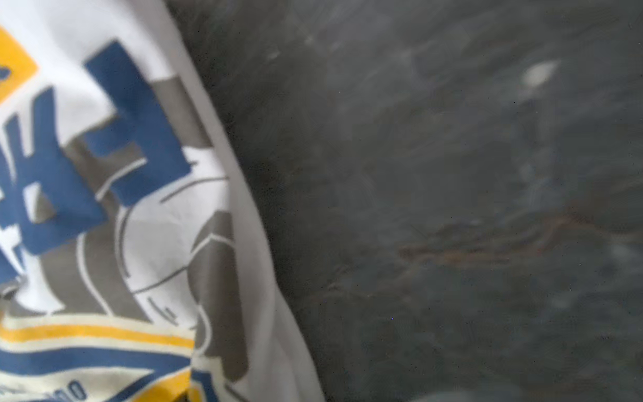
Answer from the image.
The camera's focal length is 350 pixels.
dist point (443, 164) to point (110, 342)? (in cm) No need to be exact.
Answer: About 9 cm.
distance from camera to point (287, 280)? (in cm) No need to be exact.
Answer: The depth is 10 cm.
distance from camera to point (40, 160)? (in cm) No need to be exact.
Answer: That's 6 cm.
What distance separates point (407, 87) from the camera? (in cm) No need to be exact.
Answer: 8 cm from the camera.
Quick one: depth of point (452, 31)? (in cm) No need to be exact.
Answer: Roughly 7 cm.
